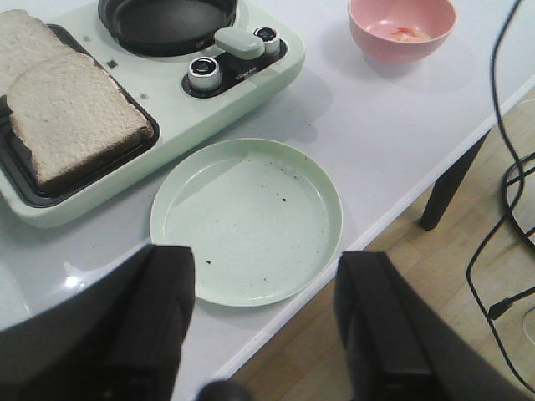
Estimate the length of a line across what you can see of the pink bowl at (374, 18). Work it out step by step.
Actual span ≈ 12.1 cm
Opposite edges: (351, 31), (450, 31)
Span in the image = 450 − 351 = 99 px
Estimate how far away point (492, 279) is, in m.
1.21
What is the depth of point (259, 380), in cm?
106.4
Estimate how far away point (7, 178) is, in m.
0.37
